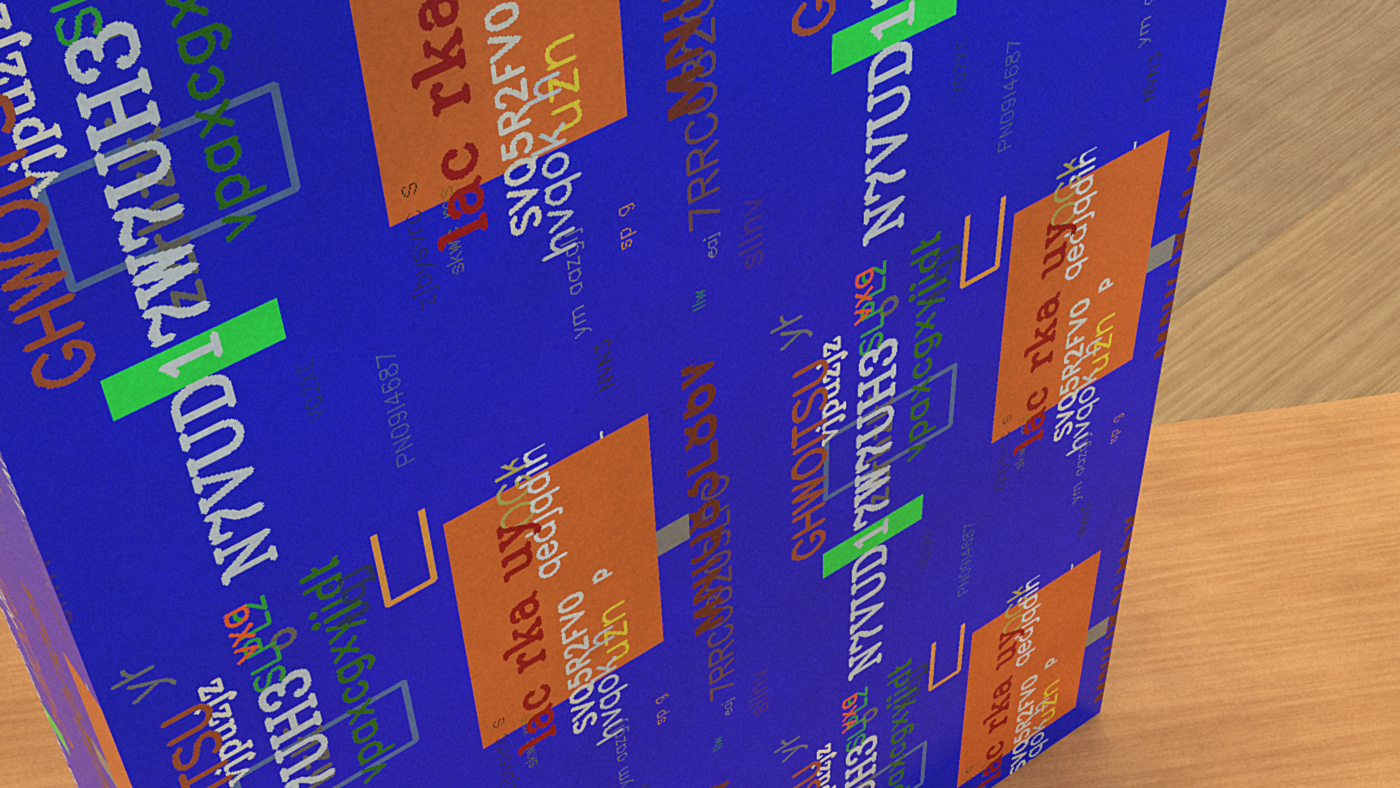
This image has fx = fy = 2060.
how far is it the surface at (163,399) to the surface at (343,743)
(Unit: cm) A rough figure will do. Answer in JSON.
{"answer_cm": 7}
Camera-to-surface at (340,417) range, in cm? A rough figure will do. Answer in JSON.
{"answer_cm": 24}
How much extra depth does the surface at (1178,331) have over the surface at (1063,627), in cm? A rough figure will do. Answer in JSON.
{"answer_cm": 62}
